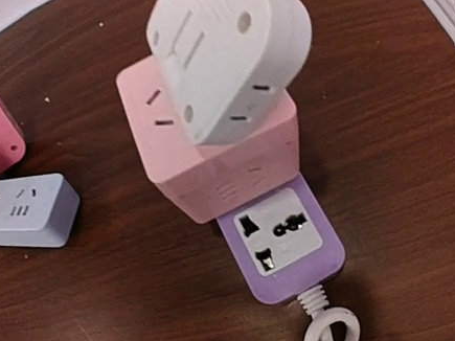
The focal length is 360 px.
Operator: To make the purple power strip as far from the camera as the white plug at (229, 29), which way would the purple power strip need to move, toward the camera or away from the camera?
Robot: Toward the camera
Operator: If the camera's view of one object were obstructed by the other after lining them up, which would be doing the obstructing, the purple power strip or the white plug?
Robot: The white plug
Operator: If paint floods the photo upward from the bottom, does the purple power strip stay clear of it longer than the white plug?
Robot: No
